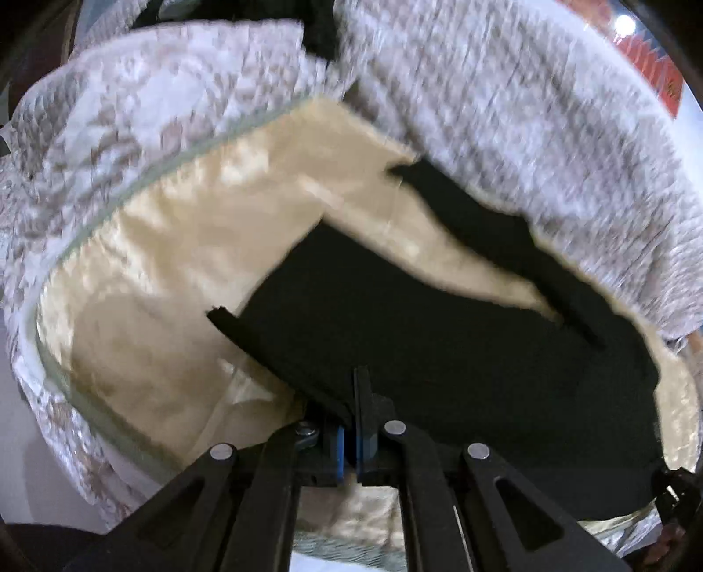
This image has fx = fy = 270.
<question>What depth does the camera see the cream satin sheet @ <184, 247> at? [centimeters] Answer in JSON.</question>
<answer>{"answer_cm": 15}</answer>
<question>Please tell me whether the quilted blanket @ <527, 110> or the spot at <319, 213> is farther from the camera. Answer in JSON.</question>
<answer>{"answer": "quilted blanket @ <527, 110>"}</answer>
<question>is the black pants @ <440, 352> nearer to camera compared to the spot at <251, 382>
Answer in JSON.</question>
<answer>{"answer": false}</answer>
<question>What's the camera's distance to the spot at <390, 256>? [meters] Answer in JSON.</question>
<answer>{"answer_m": 0.21}</answer>
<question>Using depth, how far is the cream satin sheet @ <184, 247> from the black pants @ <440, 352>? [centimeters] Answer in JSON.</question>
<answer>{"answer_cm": 18}</answer>
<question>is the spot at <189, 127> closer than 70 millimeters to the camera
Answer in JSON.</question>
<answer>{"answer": false}</answer>
